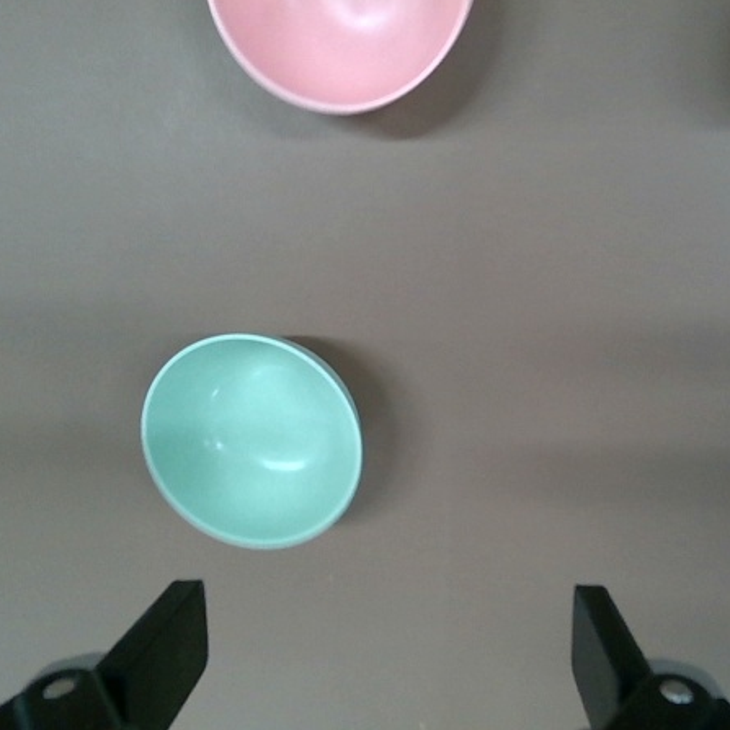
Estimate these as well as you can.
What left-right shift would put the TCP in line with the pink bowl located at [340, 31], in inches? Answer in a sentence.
The horizontal offset in the image from the tool tip to the pink bowl located at [340, 31] is 1.6in left.
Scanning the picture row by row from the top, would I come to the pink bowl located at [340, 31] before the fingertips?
Yes.
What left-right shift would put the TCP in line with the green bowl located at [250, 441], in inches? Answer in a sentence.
The horizontal offset in the image from the tool tip to the green bowl located at [250, 441] is 4.4in left.
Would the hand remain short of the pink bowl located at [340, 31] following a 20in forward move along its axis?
no
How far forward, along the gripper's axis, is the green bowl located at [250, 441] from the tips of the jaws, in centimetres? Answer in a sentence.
Moving straight along its axis, the tool tip reaches the level of the green bowl located at [250, 441] after 26.1cm.
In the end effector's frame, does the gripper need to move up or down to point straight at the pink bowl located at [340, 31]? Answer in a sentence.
For pointing at the pink bowl located at [340, 31], the required vertical shift in gripper coordinates is up.
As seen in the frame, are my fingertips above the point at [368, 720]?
Yes.
